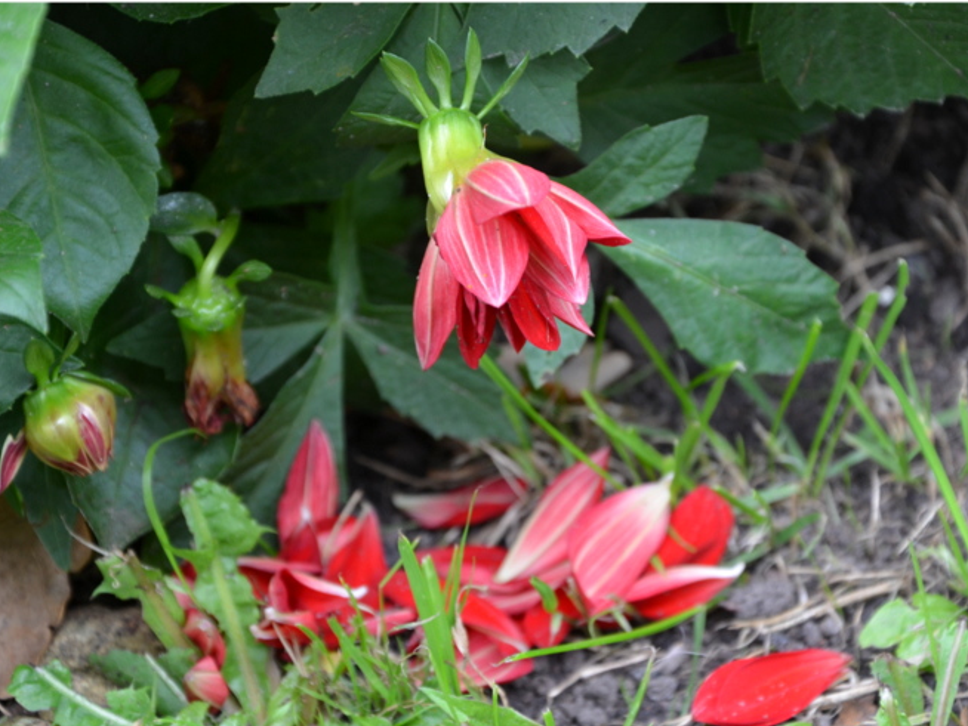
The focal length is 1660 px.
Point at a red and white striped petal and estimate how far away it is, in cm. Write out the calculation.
Pixel: (617, 543)
Endpoints: (583, 598), (663, 479)
Size in the image = √((663 − 583)² + (598 − 479)²) = 143 px
Physical size ≈ 4.4 cm
Distance from the camera = focal length × physical size ÷ size in the image = 1660 × 4.4 ÷ 143 = 51.1 cm
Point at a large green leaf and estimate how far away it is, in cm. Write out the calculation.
Pixel: (76, 170)
Endpoints: (70, 31), (85, 336)
Size in the image = √((85 − 70)² + (336 − 31)²) = 305 px
Physical size ≈ 8.4 cm
Distance from the camera = focal length × physical size ÷ size in the image = 1660 × 8.4 ÷ 305 = 45.7 cm
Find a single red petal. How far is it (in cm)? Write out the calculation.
Pixel: (765, 688)
Endpoints: (693, 711), (850, 661)
Size in the image = √((850 − 693)² + (711 − 661)²) = 165 px
Physical size ≈ 4.7 cm
Distance from the camera = focal length × physical size ÷ size in the image = 1660 × 4.7 ÷ 165 = 47.3 cm
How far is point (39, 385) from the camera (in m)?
0.454
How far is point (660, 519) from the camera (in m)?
0.516
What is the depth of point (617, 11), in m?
0.476
